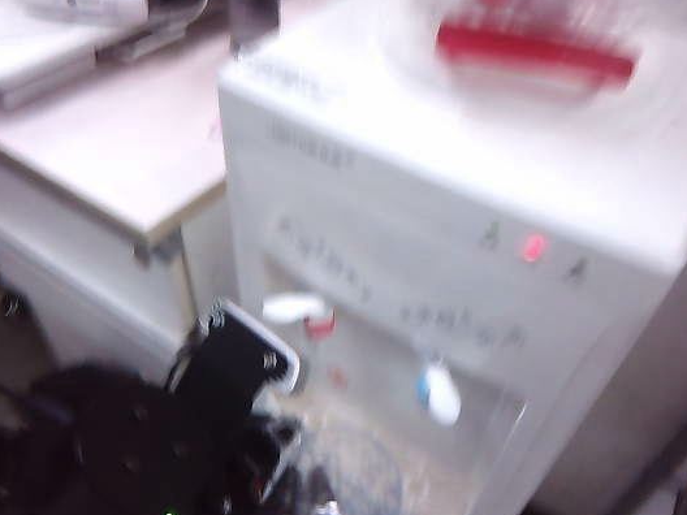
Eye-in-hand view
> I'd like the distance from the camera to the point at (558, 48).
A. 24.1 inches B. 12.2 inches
B
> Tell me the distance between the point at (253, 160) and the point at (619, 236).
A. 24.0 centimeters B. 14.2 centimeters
A
